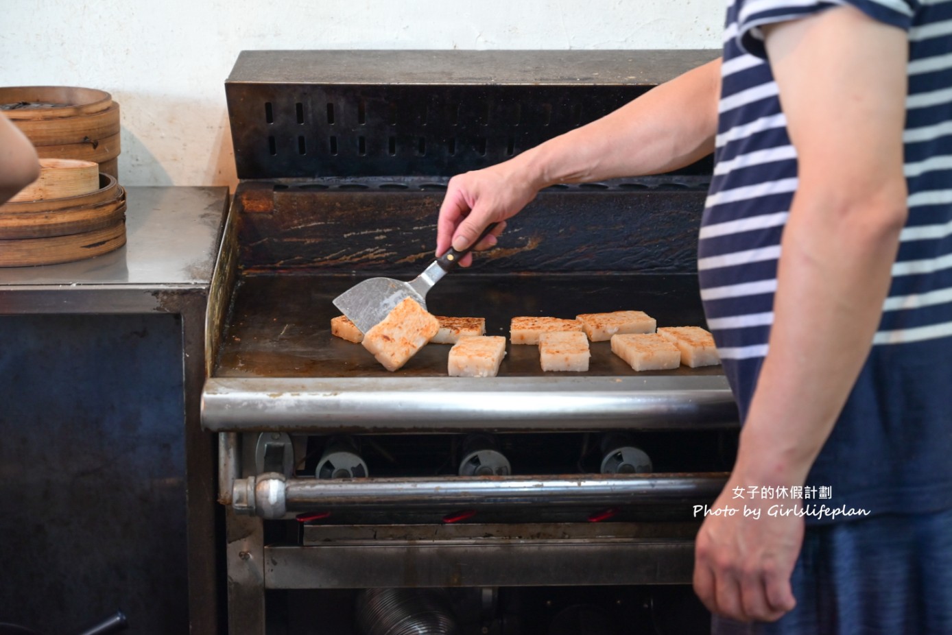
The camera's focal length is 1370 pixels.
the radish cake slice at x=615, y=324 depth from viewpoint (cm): 161
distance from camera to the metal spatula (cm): 160
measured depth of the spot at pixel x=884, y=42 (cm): 105
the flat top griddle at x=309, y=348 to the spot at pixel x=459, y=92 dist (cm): 39
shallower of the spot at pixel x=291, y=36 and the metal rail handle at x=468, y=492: metal rail handle at x=468, y=492
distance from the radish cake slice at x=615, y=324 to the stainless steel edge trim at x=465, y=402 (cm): 26
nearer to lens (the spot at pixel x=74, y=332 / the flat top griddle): flat top griddle
